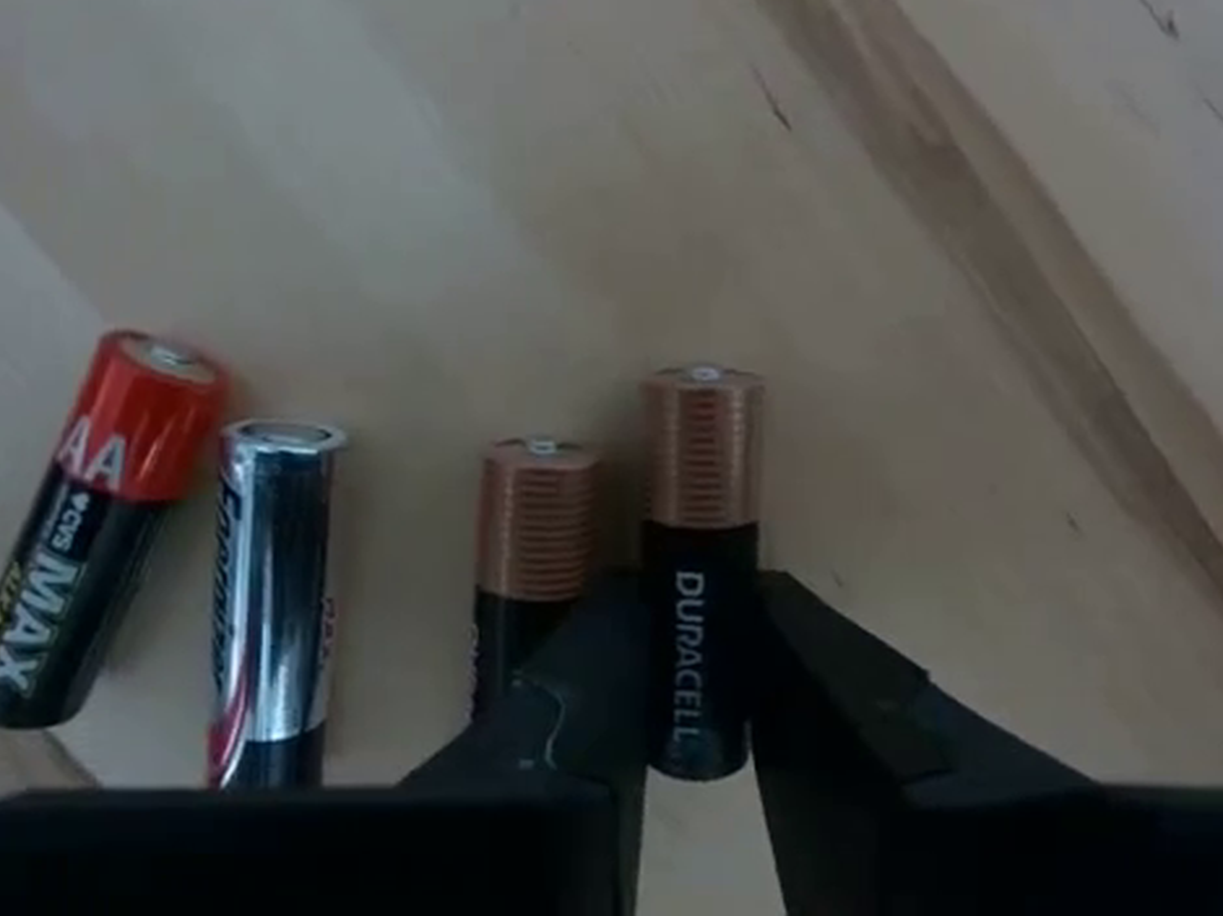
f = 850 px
1. The silver battery at pixel [271, 605] is not as close as the red-capped AA battery at pixel [84, 532] to which side edge of the photo, left or right?
left
2. Which one, the red-capped AA battery at pixel [84, 532] or the silver battery at pixel [271, 605], is not the rightmost of the two?
the red-capped AA battery
